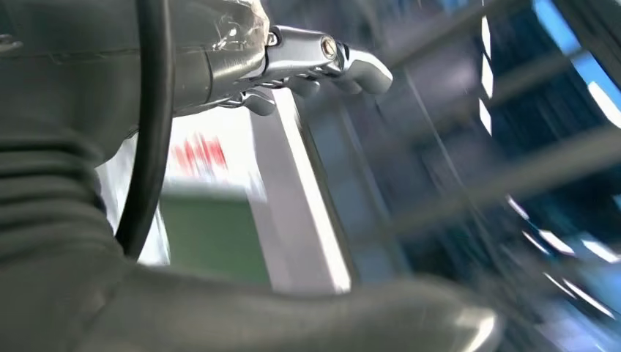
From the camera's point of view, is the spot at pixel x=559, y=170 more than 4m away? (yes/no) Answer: no
